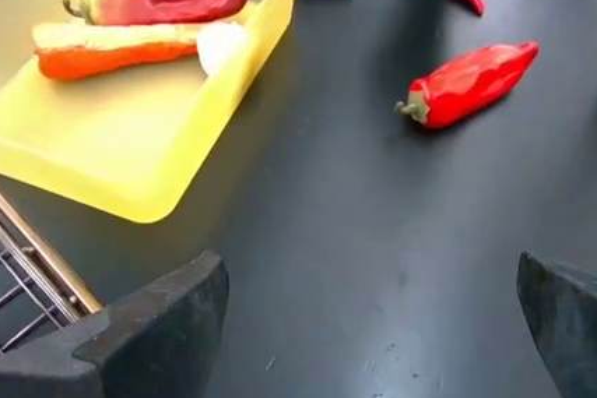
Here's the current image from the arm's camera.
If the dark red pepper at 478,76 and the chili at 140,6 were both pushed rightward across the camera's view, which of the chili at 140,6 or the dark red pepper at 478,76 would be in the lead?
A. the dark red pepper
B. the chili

A

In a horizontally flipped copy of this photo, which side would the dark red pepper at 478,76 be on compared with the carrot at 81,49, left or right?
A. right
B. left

B

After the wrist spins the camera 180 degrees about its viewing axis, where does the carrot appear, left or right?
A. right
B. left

A

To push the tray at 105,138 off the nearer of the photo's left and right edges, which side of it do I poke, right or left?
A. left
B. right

B

